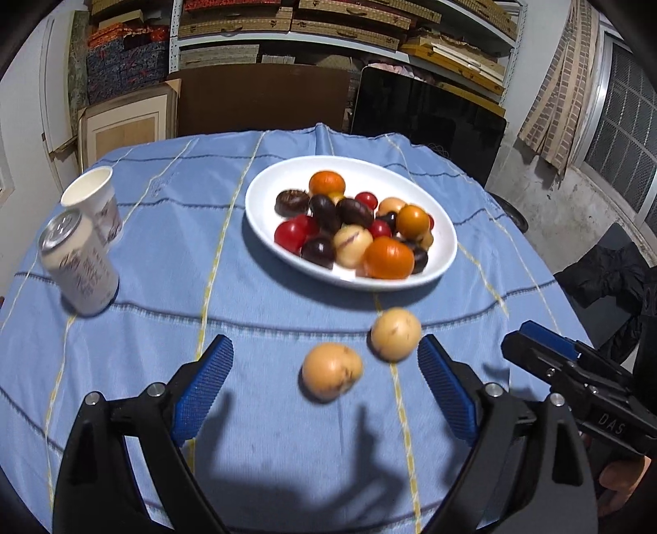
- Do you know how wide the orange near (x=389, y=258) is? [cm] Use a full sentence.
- A grasp on the orange near (x=389, y=258) requires a jaw opening of about 4.6 cm.
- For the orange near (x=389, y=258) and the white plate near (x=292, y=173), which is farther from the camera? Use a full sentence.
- In this photo, of the orange near (x=389, y=258) and the white plate near (x=292, y=173), the more distant one is the white plate.
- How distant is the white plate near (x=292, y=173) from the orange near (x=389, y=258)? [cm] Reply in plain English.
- Straight-line distance, the orange near (x=389, y=258) to the white plate near (x=292, y=173): 20.3 cm.
